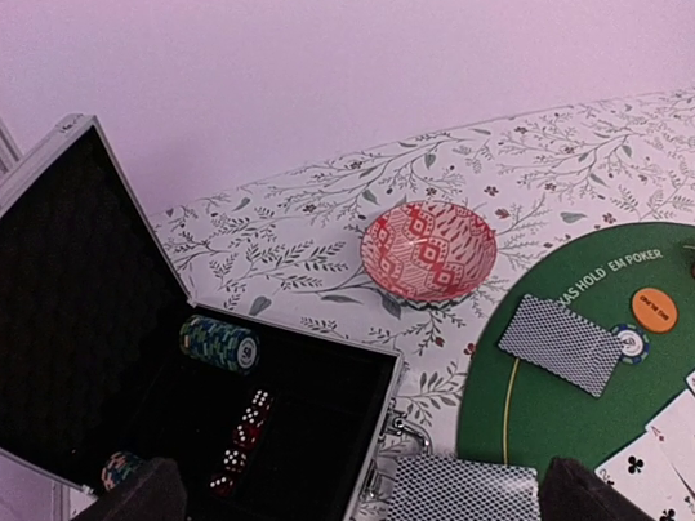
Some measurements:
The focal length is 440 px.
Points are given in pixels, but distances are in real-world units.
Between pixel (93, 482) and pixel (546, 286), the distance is forty-three centimetres.
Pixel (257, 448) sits thirty-one centimetres from the camera.
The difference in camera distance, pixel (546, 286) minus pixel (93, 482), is ten centimetres.
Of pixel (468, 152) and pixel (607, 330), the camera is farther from pixel (468, 152).
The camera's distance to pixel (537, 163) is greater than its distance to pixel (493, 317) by thirteen centimetres.
